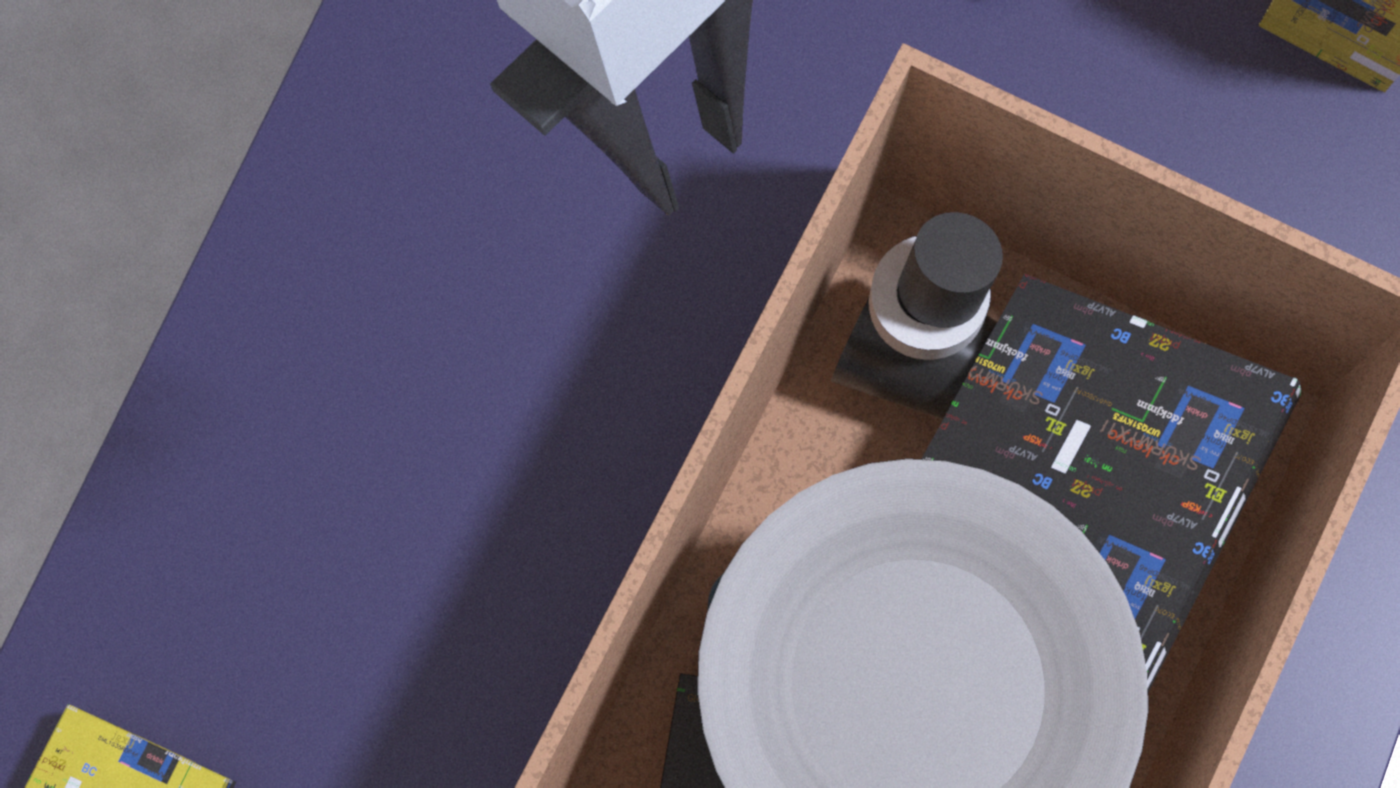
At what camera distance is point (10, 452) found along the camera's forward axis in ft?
6.190

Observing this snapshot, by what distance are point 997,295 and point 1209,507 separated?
18.9 cm

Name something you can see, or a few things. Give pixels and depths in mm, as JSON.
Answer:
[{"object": "cylinder", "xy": [950, 270], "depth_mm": 1014}]

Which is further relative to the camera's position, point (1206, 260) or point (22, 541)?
point (22, 541)

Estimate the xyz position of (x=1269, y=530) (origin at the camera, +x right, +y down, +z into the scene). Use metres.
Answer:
(0.274, 0.066, 1.090)

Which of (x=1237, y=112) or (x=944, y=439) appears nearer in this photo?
(x=944, y=439)

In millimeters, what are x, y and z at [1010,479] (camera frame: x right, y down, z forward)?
(142, 39, 1040)

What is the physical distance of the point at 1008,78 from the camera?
1.180 metres

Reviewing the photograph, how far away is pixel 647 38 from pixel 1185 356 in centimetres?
48.1

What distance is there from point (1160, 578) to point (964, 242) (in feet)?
0.567

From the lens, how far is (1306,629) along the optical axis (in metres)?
1.114

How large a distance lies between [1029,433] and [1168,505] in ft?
0.240

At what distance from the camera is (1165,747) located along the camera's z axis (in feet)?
3.545

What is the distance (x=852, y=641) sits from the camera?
986 mm

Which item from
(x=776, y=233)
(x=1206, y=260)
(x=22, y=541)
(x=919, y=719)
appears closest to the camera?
(x=919, y=719)

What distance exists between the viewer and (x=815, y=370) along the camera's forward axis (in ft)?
3.740

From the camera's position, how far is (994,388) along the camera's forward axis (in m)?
1.061

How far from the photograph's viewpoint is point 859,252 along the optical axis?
3.788 ft
